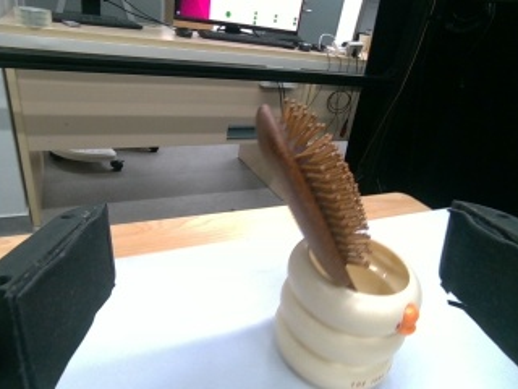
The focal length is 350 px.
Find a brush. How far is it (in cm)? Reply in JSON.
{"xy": [303, 158], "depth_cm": 19.0}
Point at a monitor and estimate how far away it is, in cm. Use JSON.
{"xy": [258, 20], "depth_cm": 168.3}
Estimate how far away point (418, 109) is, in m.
1.402
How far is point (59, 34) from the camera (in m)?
1.105
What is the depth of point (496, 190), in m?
1.288
